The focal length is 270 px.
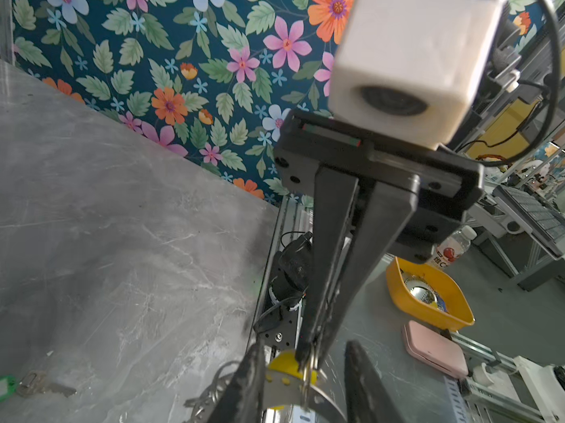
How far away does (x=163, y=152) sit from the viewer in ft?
2.211

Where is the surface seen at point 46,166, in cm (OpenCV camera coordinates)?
(-40.7, -7.5, 50.9)

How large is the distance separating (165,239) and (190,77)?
37.0 cm

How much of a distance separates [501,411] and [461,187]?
0.760 meters

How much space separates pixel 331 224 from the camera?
4.83 inches

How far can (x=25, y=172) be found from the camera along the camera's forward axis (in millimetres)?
484

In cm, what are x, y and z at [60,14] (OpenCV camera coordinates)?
(-47.5, -40.1, 61.9)

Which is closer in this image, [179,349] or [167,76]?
[179,349]

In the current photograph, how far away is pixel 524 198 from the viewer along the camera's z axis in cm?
54.4

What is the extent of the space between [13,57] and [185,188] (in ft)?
1.672

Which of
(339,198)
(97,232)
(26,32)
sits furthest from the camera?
(26,32)

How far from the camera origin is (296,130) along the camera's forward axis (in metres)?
0.135

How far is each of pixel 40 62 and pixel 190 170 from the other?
42.3 cm

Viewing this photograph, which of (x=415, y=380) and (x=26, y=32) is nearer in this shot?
(x=415, y=380)

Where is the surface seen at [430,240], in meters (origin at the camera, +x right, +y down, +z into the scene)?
(0.088, 0.016, 0.153)

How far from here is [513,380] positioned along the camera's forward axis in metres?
0.712

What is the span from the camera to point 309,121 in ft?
0.449

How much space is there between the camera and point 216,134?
72.5cm

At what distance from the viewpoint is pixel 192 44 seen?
2.010 feet

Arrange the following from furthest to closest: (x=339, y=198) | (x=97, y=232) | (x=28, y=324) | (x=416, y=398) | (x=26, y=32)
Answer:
(x=26, y=32) → (x=416, y=398) → (x=97, y=232) → (x=28, y=324) → (x=339, y=198)

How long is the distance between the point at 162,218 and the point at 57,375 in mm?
264

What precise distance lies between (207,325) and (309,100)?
0.493 meters

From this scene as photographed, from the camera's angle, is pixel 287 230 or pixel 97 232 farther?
pixel 287 230
